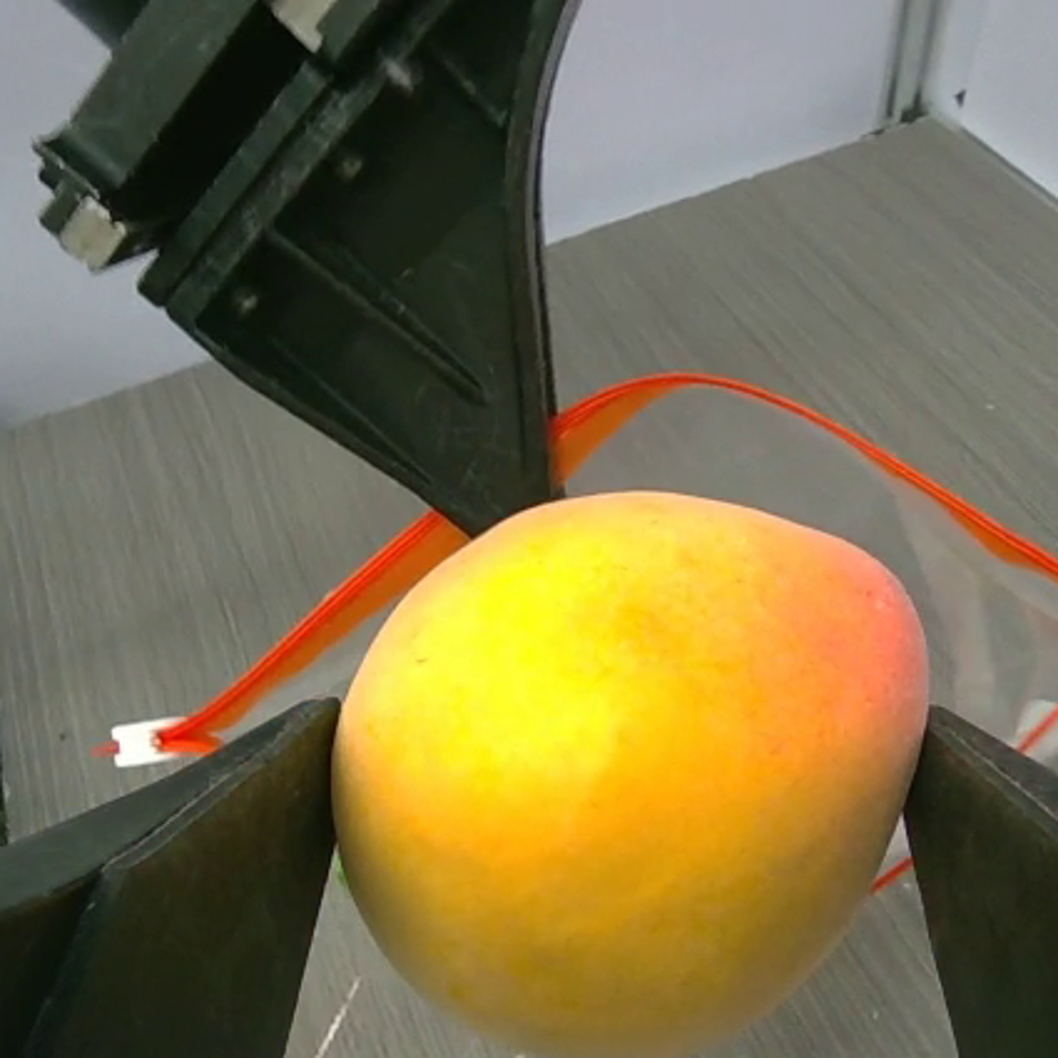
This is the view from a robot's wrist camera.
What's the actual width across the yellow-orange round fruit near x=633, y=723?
About 0.071 m, judging by the image.

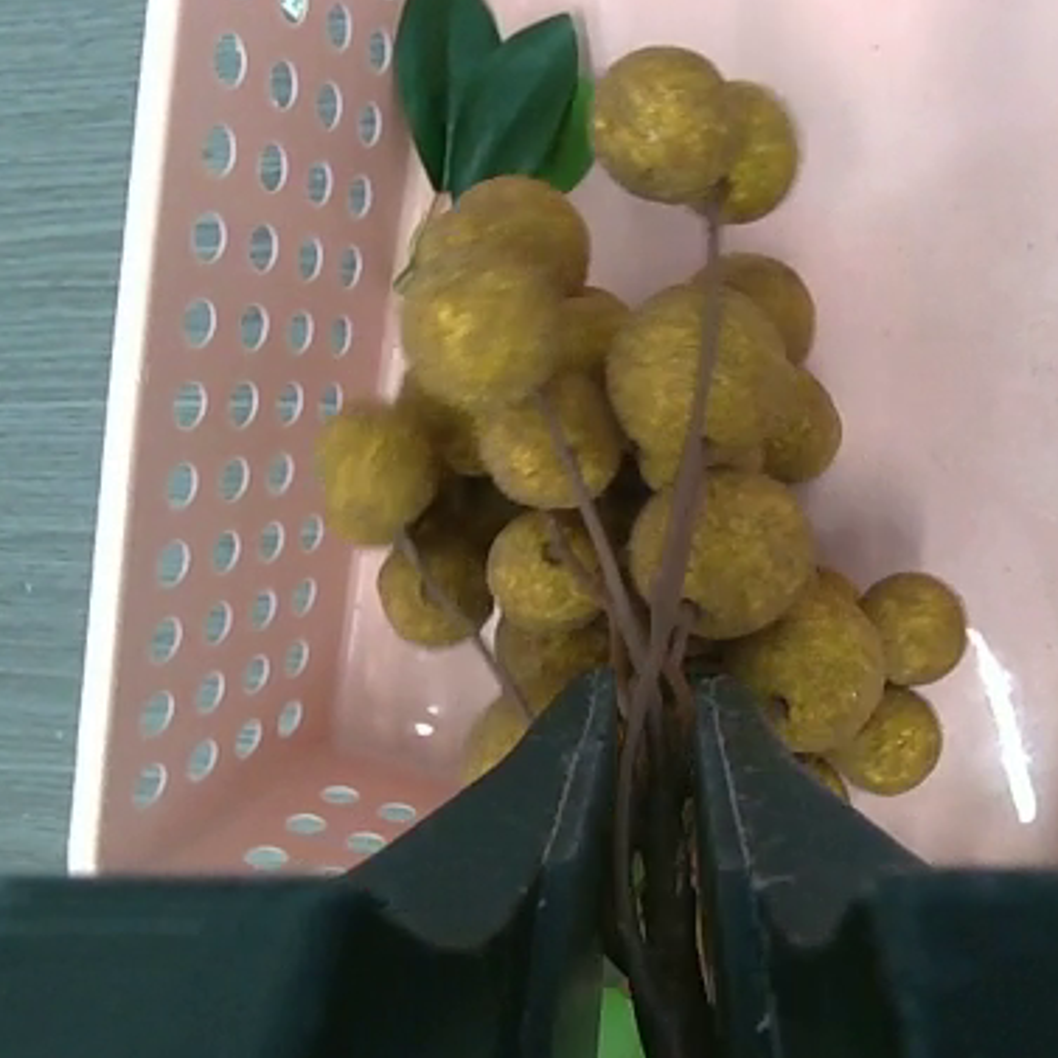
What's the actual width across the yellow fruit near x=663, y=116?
About 0.020 m, judging by the image.

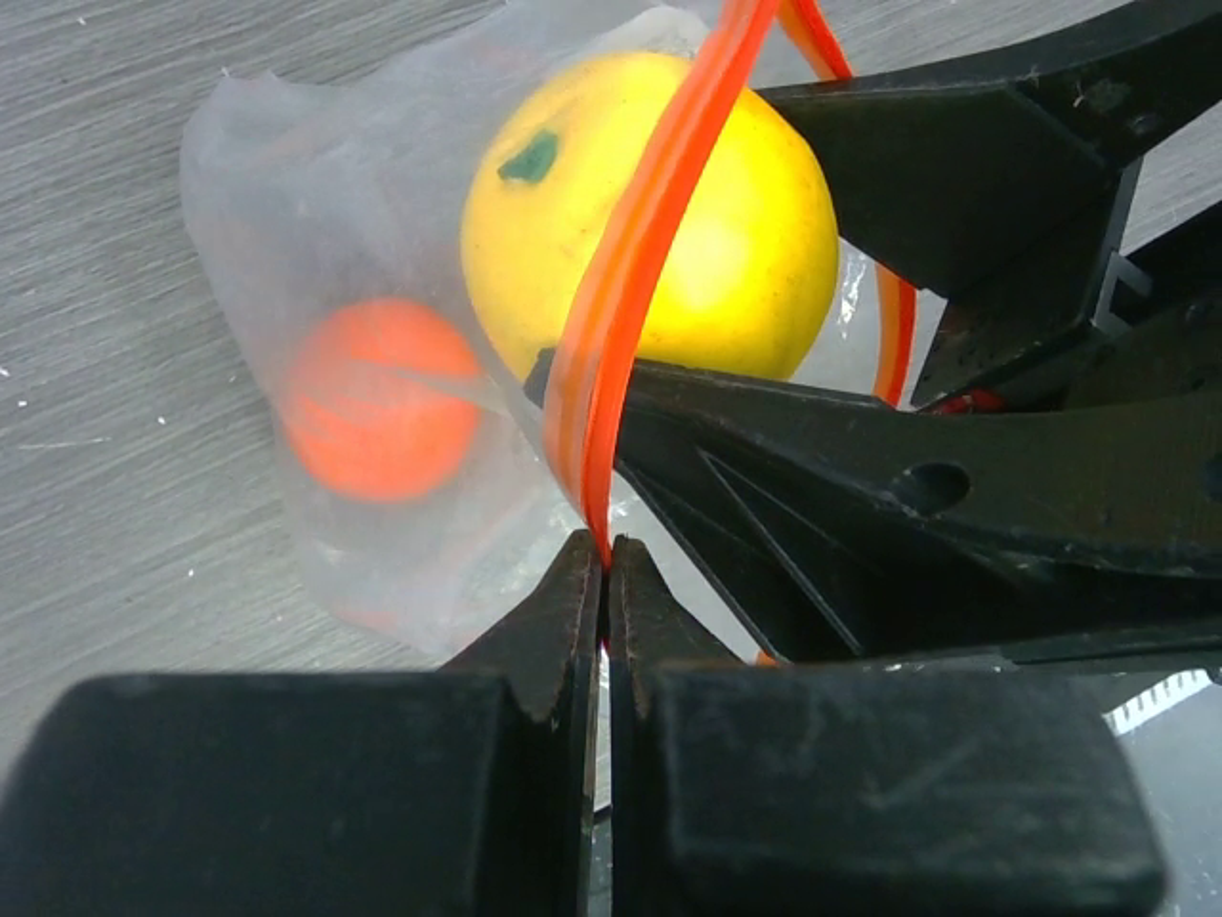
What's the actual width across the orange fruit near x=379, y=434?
About 0.084 m, judging by the image.

